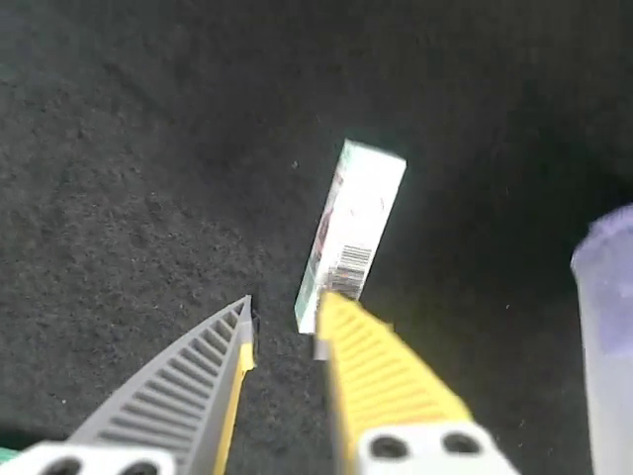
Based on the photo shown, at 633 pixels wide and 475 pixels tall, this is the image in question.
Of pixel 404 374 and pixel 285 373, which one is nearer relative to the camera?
pixel 404 374

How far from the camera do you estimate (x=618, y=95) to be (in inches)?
5.23

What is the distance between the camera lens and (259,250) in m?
0.152

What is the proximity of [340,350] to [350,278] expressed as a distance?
1.33 inches

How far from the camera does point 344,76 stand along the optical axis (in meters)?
0.128

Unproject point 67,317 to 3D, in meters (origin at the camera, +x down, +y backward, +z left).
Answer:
(0.031, -0.162, 0.085)

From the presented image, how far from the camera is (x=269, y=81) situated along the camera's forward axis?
12.8 cm

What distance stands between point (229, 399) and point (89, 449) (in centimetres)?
3.8

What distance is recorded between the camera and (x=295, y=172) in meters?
0.140

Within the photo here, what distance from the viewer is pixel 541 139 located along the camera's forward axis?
0.454ft

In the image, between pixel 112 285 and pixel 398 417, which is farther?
pixel 112 285

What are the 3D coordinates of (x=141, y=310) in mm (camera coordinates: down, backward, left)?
(28, -161, 58)

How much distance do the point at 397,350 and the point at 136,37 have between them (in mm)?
106

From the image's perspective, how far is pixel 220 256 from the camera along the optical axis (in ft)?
0.500

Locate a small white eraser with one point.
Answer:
(351, 233)

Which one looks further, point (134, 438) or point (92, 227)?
point (92, 227)

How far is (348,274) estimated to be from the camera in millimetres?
138
